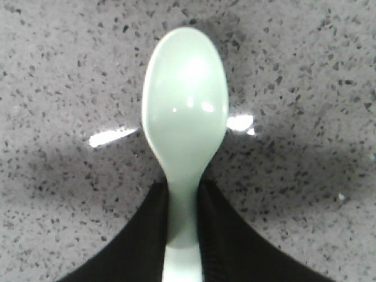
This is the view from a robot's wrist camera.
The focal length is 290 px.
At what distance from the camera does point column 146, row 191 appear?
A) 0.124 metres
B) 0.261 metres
A
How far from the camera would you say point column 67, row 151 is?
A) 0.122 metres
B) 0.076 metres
A
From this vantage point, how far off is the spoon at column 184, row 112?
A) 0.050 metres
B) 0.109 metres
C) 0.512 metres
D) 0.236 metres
B
